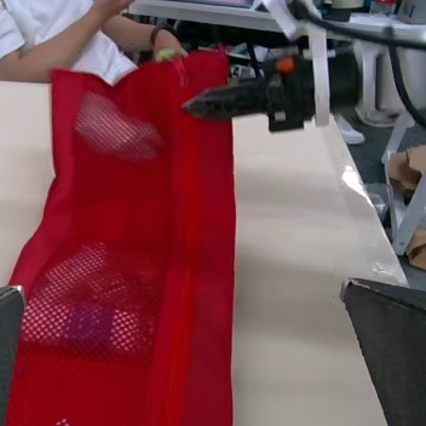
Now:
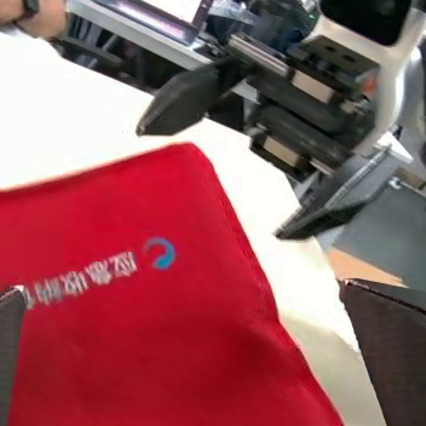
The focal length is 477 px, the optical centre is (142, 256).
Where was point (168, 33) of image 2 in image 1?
[227, 2]
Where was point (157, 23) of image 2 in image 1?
out of view
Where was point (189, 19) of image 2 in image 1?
out of view
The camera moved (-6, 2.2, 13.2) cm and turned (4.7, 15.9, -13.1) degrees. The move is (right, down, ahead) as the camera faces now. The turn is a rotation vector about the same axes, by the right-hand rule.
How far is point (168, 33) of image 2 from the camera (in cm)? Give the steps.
Same point in image 1: (227, 2)
Lens distortion: too large to triangulate
Depth by eye ≈ 118.5 cm
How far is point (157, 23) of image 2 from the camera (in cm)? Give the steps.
Same point in image 1: out of view, so can't triangulate
Depth by eye ≈ 122.7 cm
